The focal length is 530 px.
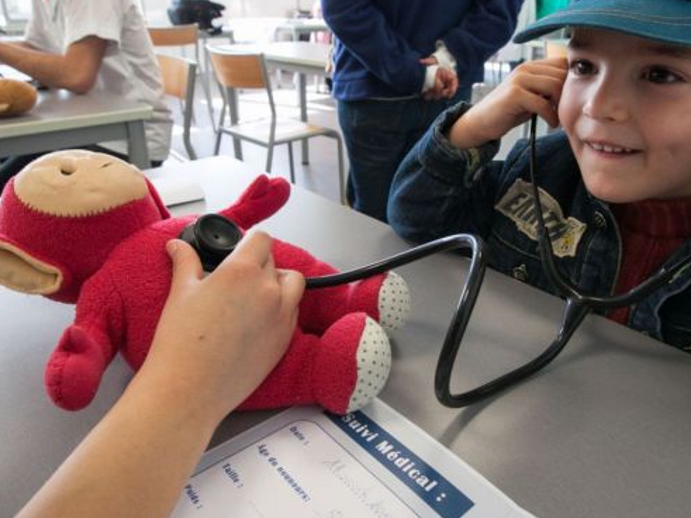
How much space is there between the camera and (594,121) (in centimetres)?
53

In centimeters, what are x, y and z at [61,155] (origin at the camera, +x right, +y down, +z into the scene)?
(-24, -9, 47)

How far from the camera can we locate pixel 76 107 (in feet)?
4.87

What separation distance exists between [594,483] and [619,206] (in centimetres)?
39

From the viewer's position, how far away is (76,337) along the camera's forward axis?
0.40m

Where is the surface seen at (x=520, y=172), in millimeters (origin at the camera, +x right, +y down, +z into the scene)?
(264, -131, 764)

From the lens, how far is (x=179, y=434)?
0.35 metres

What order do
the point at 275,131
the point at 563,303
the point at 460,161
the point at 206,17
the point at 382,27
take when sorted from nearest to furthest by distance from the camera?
1. the point at 563,303
2. the point at 460,161
3. the point at 382,27
4. the point at 275,131
5. the point at 206,17

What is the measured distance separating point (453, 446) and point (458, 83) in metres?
1.15

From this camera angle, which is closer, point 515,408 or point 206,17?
point 515,408

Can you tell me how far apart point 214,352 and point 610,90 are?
17.7 inches

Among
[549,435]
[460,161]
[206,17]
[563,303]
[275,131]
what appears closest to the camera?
[549,435]

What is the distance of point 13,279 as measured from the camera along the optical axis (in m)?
0.45

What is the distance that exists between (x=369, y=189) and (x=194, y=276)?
1.03 metres

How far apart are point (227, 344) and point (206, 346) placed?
0.01 m

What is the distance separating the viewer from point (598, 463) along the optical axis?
40cm

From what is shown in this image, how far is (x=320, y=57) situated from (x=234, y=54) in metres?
0.41

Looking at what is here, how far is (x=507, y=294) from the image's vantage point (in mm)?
625

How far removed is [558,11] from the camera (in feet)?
1.74

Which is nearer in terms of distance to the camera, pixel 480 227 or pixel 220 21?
pixel 480 227

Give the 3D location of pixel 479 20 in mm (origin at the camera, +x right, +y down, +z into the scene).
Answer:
(360, -640, 1348)

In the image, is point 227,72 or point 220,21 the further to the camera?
point 220,21

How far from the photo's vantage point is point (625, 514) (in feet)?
1.17
